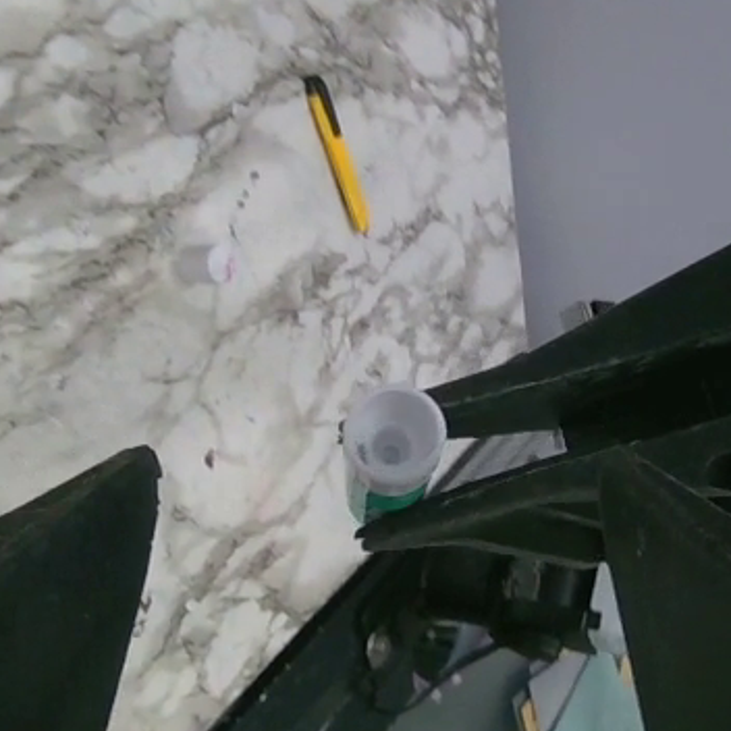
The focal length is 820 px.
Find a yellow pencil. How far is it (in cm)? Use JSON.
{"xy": [316, 94], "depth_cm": 49.1}
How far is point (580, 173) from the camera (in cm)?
77.7
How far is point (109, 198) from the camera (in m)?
0.37
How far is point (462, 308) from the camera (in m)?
0.69
